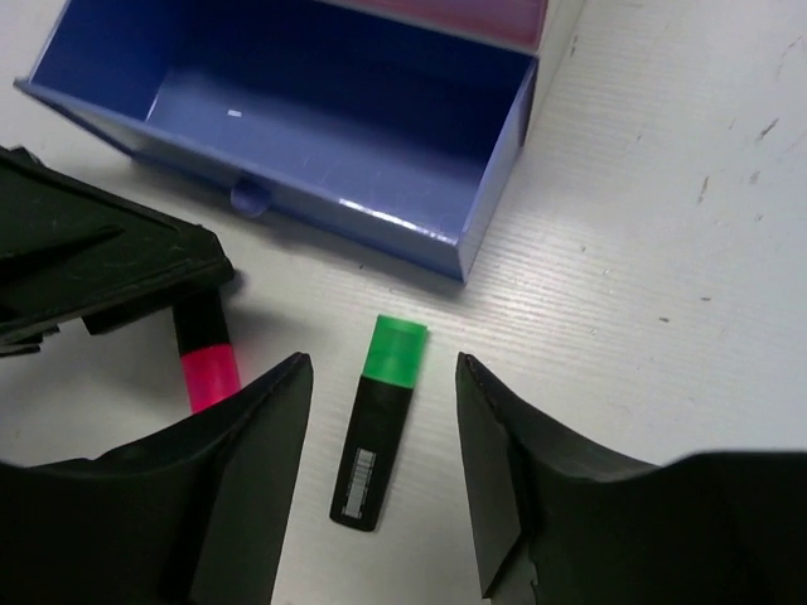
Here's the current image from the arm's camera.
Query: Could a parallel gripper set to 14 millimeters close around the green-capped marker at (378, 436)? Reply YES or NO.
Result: NO
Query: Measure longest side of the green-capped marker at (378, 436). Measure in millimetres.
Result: 103
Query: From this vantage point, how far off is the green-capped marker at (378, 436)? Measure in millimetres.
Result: 239
